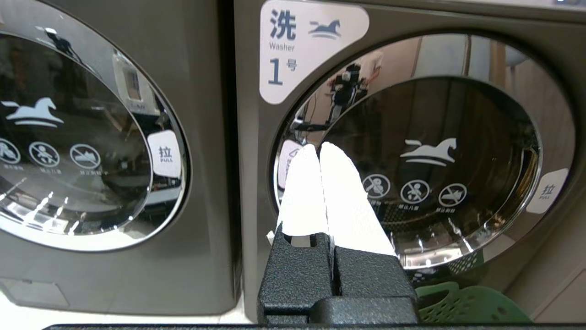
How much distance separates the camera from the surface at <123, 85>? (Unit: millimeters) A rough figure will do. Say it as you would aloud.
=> Four hundred ninety-two millimetres.
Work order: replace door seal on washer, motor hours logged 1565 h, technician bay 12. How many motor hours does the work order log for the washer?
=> 1565 h
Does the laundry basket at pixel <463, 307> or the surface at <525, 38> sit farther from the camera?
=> The laundry basket at pixel <463, 307>.
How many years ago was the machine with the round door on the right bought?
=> Can't tell from the photo
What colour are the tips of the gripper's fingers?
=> The tips of the gripper's fingers are white.
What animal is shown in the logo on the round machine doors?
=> A horse
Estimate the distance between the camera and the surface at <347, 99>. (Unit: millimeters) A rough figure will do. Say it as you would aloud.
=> Four hundred sixty-eight millimetres.
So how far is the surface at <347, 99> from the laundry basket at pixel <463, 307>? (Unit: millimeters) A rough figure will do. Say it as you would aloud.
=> Six hundred thirty-five millimetres.
